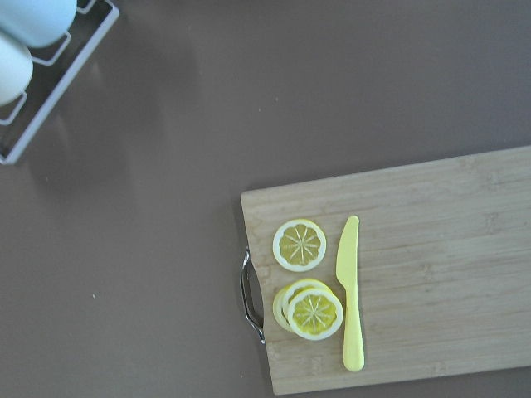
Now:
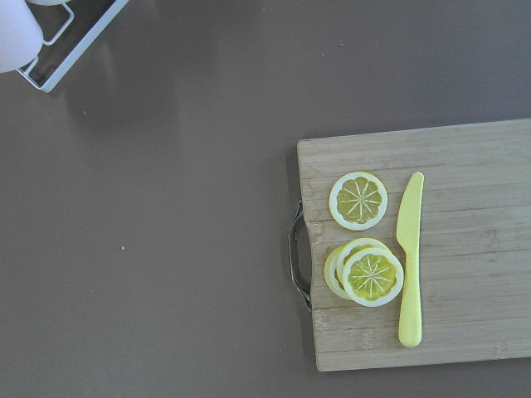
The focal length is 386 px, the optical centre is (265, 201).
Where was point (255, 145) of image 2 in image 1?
[204, 197]
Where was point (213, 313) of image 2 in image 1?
[182, 348]
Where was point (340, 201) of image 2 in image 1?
[283, 246]
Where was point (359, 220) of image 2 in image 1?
[301, 262]
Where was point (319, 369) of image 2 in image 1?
[275, 393]
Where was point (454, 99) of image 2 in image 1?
[386, 141]
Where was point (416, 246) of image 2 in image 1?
[354, 283]
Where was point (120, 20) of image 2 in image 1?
[69, 89]
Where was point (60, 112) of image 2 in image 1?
[27, 180]
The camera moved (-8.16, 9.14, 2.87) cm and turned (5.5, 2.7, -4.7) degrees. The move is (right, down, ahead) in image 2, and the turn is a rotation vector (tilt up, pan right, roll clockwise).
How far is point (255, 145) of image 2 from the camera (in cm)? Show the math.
In image 1: (204, 197)
Lens distortion: small
Without the rotation = (204, 197) rotated by (-5.5, -2.7, 4.7) degrees = (184, 228)
Shift in y = 228 − 145 = 83 px
Pixels from centre = 228 − 201 = 27 px
Depth = (focal length × move down − pixels from centre × move ahead) ÷ shift = (386 × 9.14 − 27 × 2.87) ÷ 83 = (3528.04 − 77.49) ÷ 83 = 3450.55 ÷ 83 = 41.6 cm
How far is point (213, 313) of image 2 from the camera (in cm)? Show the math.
In image 1: (182, 348)
Lens distortion: small
Without the rotation = (182, 348) rotated by (-5.5, -2.7, 4.7) degrees = (145, 386)
Shift in y = 386 − 313 = 73 px
Pixels from centre = 386 − 201 = 185 px
Depth = (focal length × move down − pixels from centre × move ahead) ÷ shift = (386 × 9.14 − 185 × 2.87) ÷ 73 = (3528.04 − 530.95) ÷ 73 = 2997.09 ÷ 73 = 41.1 cm
